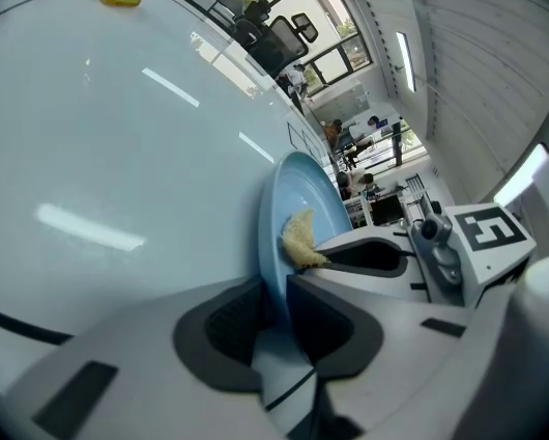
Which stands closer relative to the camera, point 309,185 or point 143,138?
point 143,138

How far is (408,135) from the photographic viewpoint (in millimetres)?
3926

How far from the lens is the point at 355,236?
0.154 meters

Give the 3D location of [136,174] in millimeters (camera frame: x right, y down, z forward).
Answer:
(-77, -23, 67)

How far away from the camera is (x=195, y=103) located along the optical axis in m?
0.108

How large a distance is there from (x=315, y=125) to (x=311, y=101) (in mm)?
3169

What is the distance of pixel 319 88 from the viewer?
3420mm

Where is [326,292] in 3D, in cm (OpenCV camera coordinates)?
(2.8, 3.9, 7.9)

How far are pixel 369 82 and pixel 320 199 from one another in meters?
5.111

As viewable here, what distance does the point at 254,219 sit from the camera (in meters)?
0.139

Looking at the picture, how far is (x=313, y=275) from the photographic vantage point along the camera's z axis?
125 millimetres

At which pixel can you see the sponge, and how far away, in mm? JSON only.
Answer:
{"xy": [300, 239], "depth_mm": 144}

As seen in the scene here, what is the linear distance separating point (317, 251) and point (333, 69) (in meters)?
5.069

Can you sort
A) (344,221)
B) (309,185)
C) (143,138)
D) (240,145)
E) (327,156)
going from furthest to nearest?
(327,156) > (344,221) > (309,185) > (240,145) > (143,138)

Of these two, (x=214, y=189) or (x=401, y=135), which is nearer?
(x=214, y=189)

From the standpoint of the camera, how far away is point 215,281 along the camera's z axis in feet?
0.311

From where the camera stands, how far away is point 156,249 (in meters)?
0.071

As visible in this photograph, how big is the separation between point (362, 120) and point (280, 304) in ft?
17.724
